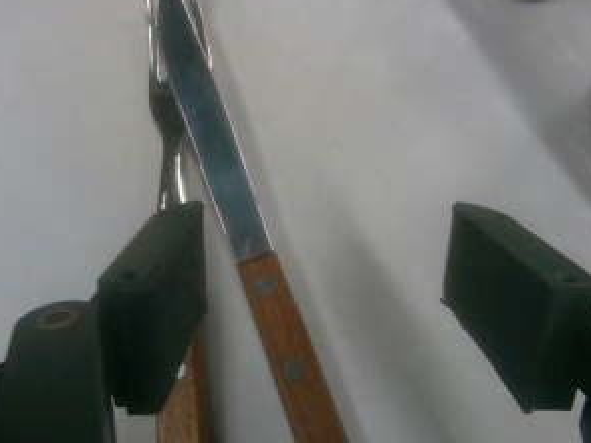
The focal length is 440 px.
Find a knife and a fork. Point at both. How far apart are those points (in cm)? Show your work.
Knife: at (297, 371), depth ≈ 13.3 cm
Fork: at (184, 417), depth ≈ 13.1 cm
Gap across the image ≈ 3.6 cm
Depth gap = 13.3 − 13.1 = 0.2 cm
Distance = √(gap across the image² + depth gap²) = √(3.6² + 0.2²) = 3.6 cm
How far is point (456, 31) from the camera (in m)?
0.161
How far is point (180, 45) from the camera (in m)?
0.156
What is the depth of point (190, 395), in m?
0.132
